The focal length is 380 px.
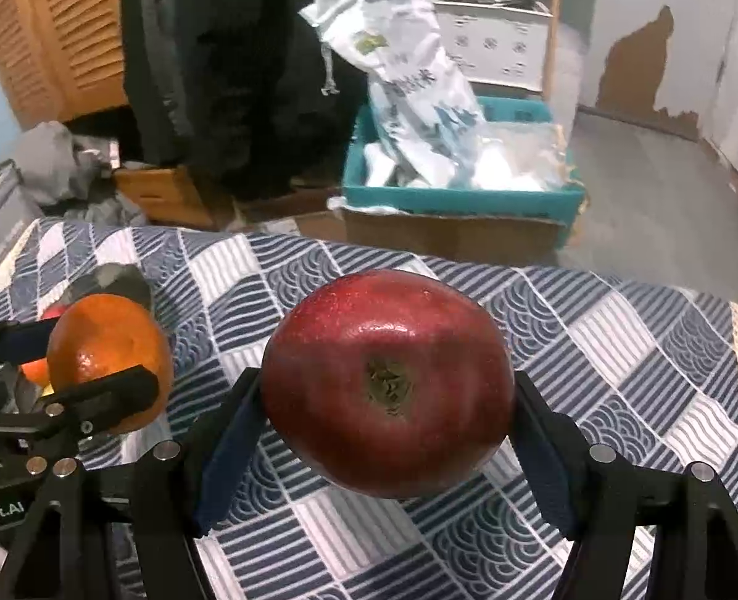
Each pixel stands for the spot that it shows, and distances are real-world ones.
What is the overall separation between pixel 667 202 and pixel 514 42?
0.857 meters

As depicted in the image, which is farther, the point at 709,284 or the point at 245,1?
the point at 709,284

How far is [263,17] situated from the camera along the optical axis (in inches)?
17.86

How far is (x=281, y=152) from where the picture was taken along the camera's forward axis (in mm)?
703

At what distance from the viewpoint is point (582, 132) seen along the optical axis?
3.977 ft

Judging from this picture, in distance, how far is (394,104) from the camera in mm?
506

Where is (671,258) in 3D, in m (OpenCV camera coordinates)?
(0.858, -0.105, 0.827)

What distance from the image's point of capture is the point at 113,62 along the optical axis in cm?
58.8

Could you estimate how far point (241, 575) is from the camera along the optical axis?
0.230 meters

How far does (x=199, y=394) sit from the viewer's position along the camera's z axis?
1.038 feet

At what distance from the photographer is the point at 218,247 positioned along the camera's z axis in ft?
1.364

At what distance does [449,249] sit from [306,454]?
0.518 metres

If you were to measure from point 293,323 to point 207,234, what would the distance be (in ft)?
1.288

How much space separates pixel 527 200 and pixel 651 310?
23.9 cm

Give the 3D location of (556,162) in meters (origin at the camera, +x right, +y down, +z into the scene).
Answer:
(0.255, -0.186, 0.450)

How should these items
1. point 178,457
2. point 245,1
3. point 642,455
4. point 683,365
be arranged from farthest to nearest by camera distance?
1. point 245,1
2. point 683,365
3. point 642,455
4. point 178,457

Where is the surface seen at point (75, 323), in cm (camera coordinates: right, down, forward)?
(-12.3, 1.2, 12.5)

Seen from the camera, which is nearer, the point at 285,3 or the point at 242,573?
the point at 242,573

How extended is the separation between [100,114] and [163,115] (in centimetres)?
48.4

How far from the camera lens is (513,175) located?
0.511 metres

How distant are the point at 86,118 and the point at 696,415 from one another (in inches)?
56.08

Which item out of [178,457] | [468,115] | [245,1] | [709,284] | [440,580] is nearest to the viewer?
[178,457]

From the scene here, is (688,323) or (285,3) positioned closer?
(688,323)
